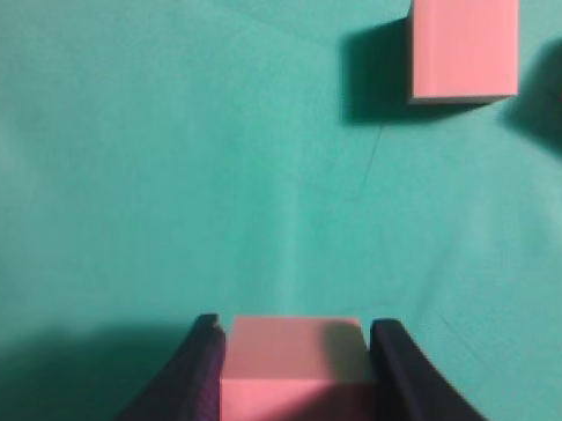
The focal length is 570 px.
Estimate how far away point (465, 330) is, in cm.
20.3
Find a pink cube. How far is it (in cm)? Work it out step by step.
Location: (296, 377)
Endpoints: (221, 403), (372, 403)
Apparent span = 372 - 221 = 151 px
Real span ~ 2.7 cm
Depth = focal length * real span / apparent span = 570 * 2.7 / 151 = 10.2 cm
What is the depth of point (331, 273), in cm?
20.8
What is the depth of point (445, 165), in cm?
20.1
